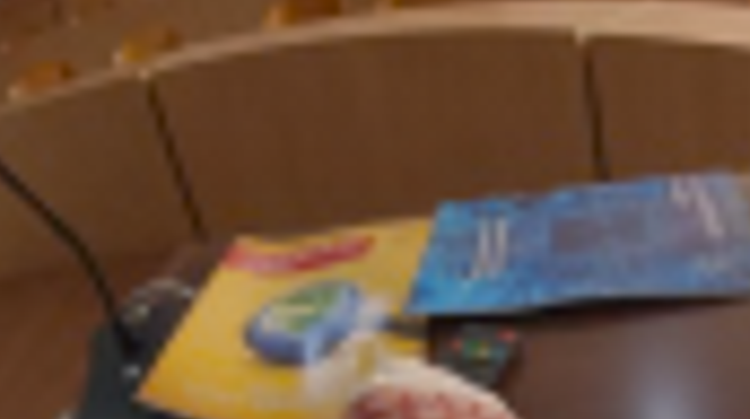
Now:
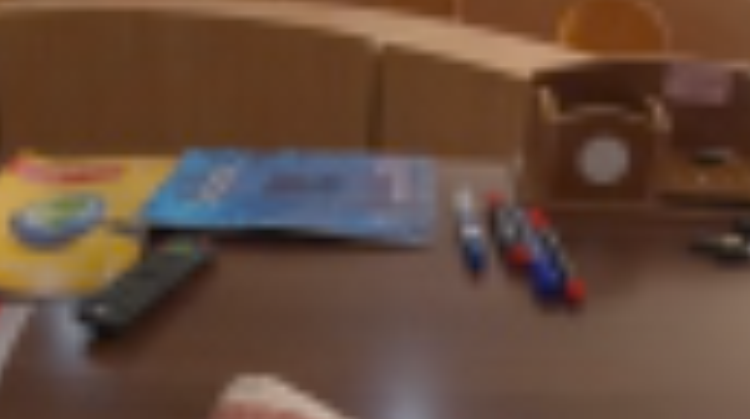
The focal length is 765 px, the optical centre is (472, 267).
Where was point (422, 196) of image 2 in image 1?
[741, 226]
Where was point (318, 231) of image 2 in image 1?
[634, 293]
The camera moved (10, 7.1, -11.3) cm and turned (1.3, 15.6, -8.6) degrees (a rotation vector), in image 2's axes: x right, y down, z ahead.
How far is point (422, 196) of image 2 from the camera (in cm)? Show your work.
In image 1: (741, 226)
Lens distortion: too large to triangulate
Depth ≈ 76.7 cm
